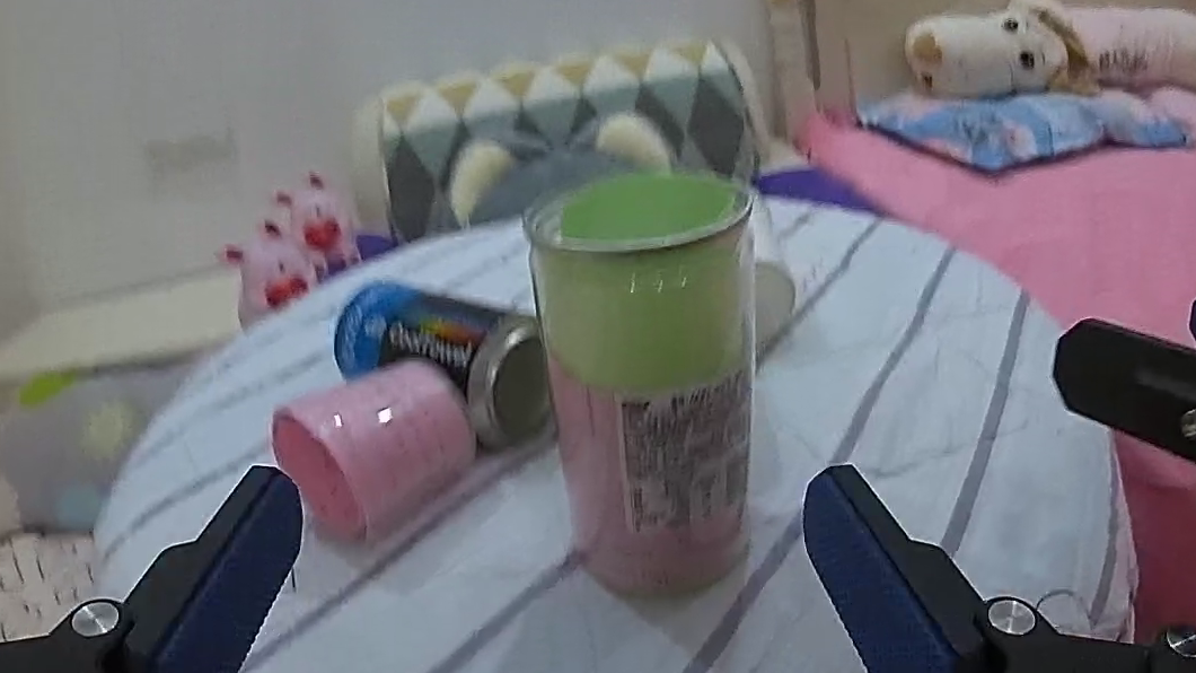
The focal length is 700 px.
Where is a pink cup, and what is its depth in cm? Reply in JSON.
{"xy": [371, 448], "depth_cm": 25.7}
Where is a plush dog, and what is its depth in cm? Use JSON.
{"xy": [1029, 46], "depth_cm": 104.4}
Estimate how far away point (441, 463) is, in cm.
27.8
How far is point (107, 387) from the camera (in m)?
1.063
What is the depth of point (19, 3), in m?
1.214
